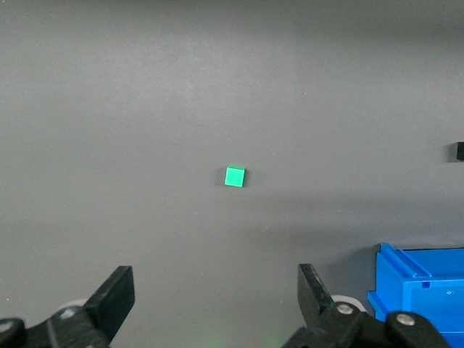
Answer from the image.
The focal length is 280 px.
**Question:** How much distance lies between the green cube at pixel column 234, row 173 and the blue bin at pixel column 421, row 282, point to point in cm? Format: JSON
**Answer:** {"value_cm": 37.6}

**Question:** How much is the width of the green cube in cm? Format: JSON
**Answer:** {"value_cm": 3.8}

